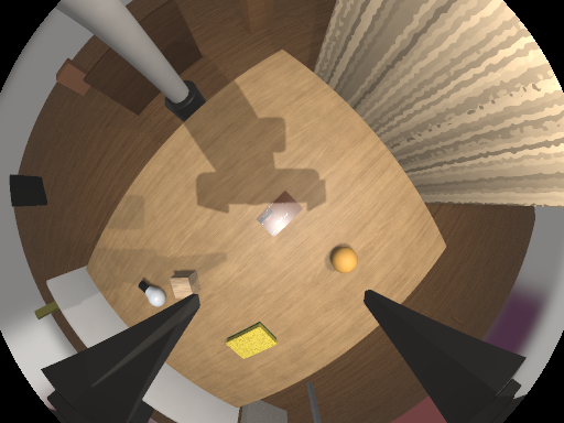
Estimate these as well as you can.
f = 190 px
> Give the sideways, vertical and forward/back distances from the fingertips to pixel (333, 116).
right 122 mm, up 268 mm, forward 290 mm
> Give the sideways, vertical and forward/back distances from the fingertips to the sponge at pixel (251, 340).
left 70 mm, down 266 mm, forward 268 mm
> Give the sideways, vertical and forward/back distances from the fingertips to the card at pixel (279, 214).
left 2 mm, up 42 mm, forward 289 mm
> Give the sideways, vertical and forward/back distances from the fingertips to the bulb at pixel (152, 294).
left 308 mm, down 150 mm, forward 242 mm
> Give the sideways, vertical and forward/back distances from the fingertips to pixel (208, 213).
left 155 mm, up 44 mm, forward 286 mm
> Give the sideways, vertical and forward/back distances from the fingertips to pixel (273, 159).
left 14 mm, up 158 mm, forward 288 mm
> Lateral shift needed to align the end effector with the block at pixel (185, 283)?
left 201 mm
